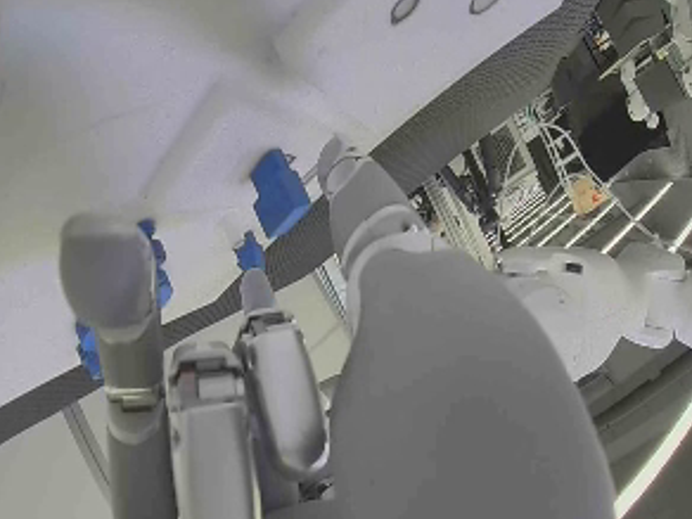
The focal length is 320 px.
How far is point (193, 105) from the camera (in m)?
0.083
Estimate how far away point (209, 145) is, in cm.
10.1
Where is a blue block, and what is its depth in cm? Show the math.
Location: (283, 200)
Edge pixels: (257, 202), (300, 181)
Size in the image = √((300 - 257)² + (202 - 181)²) = 48 px
Real size ≈ 2.0 cm
Depth = focal length × real size / size in the image = 320 × 2.0 / 48 = 13.3 cm
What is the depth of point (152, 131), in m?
0.080
